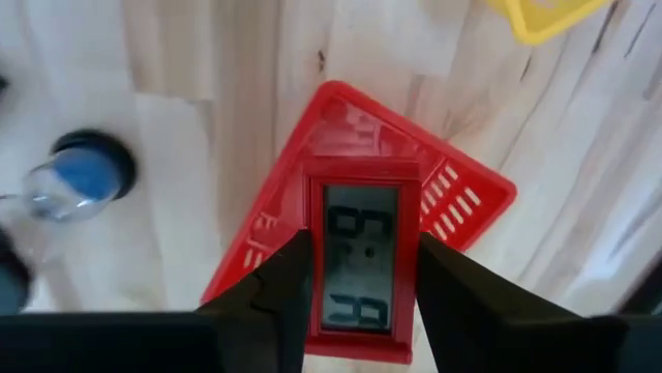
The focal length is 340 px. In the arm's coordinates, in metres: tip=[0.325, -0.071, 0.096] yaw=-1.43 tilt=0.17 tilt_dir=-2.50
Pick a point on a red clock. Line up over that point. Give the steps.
Red clock: pixel (360, 271)
Where the gripper would land: (364, 246)
Offset right in the picture ≈ -0.003 m
Offset up in the picture ≈ 0.000 m
Picture right, in the arm's axes = (cos(yaw), sin(yaw)) = (cos(-1.43), sin(-1.43)) = (0.140, -0.990)
Picture up, in the arm's axes = (-sin(yaw), cos(yaw)) = (0.990, 0.140)
Move = offset right × picture right + offset up × picture up = -0.003 × (0.140, -0.990) + 0.000 × (0.990, 0.140) = (0.000, 0.003) m
Goal = tip + move = (0.325, -0.071) + (0.000, 0.003) = (0.325, -0.068) m
Length of the move = √(0.000² + 0.003²) = 0.003 m
Lined up already (within 0.02 m)? 0.003 < 0.02, so yes
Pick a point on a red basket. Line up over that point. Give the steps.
Red basket: pixel (471, 202)
Where the gripper would land: (364, 246)
Offset right in the picture ≈ 0.070 m
Offset up in the picture ≈ -0.025 m, after correcting for the viewing angle (in raw pixels, the point is above the landing spot)
Picture right, in the arm's axes = (cos(yaw), sin(yaw)) = (cos(-1.43), sin(-1.43)) = (0.140, -0.990)
Picture up, in the arm's axes = (-sin(yaw), cos(yaw)) = (0.990, 0.140)
Move = offset right × picture right + offset up × picture up = 0.070 × (0.140, -0.990) + (-0.025) × (0.990, 0.140) = (-0.015, -0.073) m
Goal = tip + move = (0.325, -0.071) + (-0.015, -0.073) = (0.310, -0.144) m
Length of the move = √((-0.015)² + (-0.073)²) = 0.075 m
Lined up already (within 0.02 m)? 0.075 ≥ 0.02, so no
